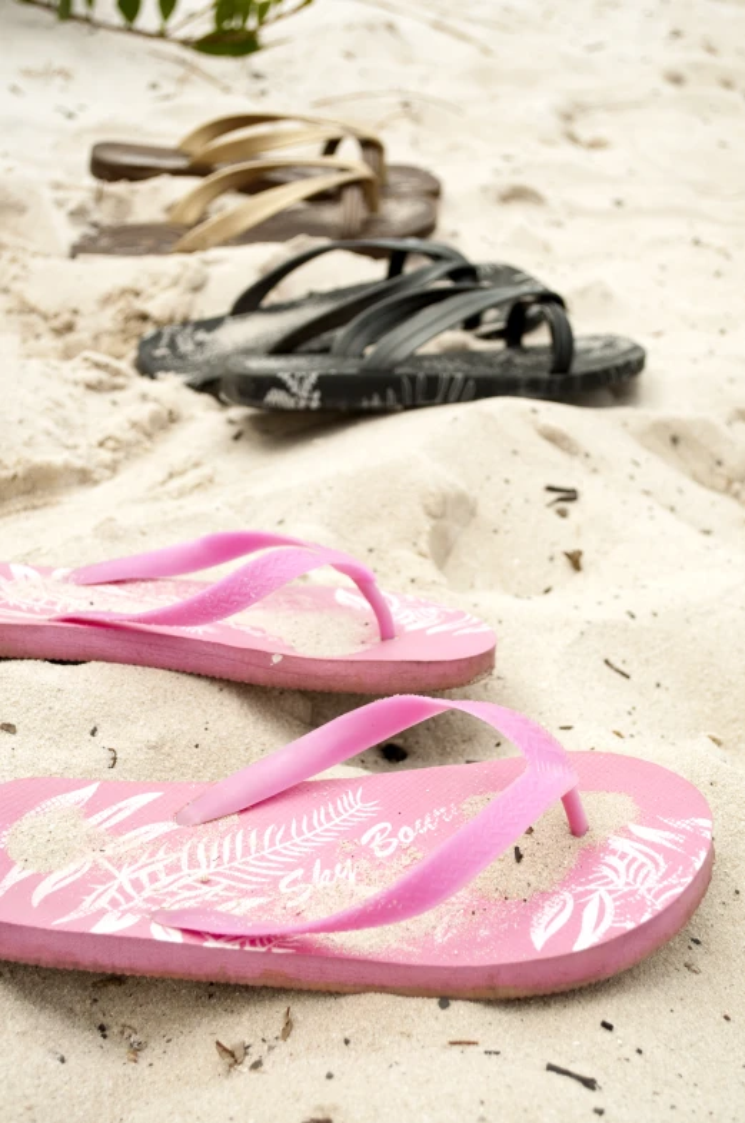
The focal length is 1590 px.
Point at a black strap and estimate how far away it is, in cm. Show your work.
Pixel: (358, 243)
Opposite edges: (235, 301), (455, 249)
Span in the image = √((455 - 235)² + (301 - 249)²) = 226 px
Physical span ≈ 13.4 cm
Depth = focal length × physical span / span in the image = 1590 × 13.4 / 226 = 94.3 cm
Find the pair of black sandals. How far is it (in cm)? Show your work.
Pixel: (391, 341)
Opposite edges: (142, 345), (631, 341)
Span in the image = √((631 - 142)² + (345 - 341)²) = 489 px
Physical span ≈ 27.0 cm
Depth = focal length × physical span / span in the image = 1590 × 27.0 / 489 = 87.8 cm
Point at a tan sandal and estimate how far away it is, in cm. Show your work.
Pixel: (272, 211)
Opposite edges: (75, 245), (429, 199)
Span in the image = √((429 - 75)² + (245 - 199)²) = 357 px
Physical span ≈ 24.1 cm
Depth = focal length × physical span / span in the image = 1590 × 24.1 / 357 = 107.3 cm
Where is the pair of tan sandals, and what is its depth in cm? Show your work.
Pixel: (268, 188)
Opposite edges: (96, 176), (439, 185)
Span in the image = √((439 - 96)² + (185 - 176)²) = 343 px
Physical span ≈ 23.7 cm
Depth = focal length × physical span / span in the image = 1590 × 23.7 / 343 = 109.9 cm
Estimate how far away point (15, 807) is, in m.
0.590
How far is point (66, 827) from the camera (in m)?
0.585
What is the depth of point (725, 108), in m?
1.345
